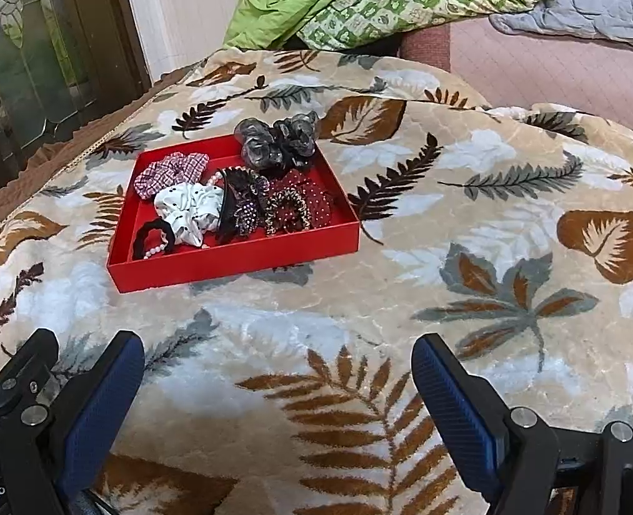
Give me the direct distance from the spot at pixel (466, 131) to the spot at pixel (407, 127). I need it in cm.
about 8.7 cm
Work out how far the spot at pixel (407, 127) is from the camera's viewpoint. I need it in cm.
about 52.2 cm
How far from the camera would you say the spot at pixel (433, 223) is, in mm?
about 388 mm
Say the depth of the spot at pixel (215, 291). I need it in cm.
about 32.8 cm
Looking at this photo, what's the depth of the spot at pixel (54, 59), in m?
about 0.764 m
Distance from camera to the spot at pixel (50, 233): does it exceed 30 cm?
yes
